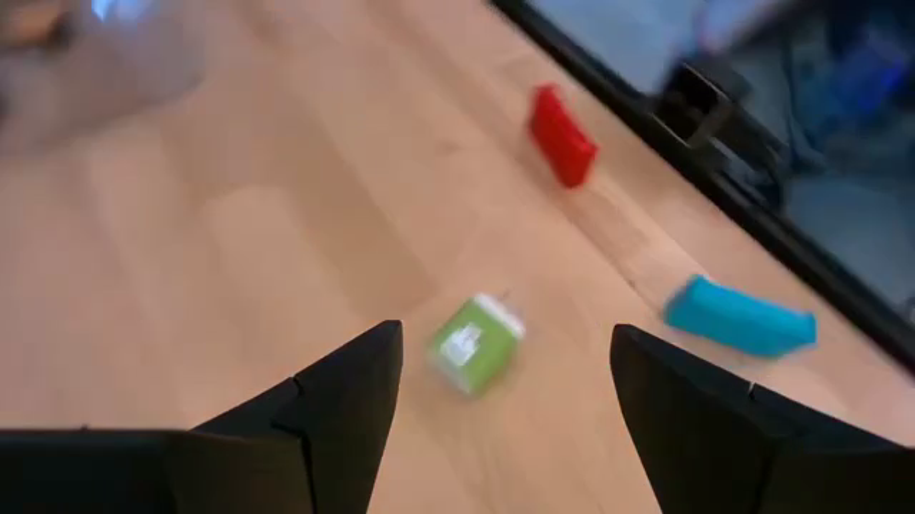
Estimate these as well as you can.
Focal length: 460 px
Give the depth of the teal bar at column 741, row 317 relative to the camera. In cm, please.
22.9
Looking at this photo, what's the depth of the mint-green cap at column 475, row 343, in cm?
21.5
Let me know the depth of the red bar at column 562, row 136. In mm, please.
292
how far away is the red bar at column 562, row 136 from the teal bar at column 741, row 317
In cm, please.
14.5
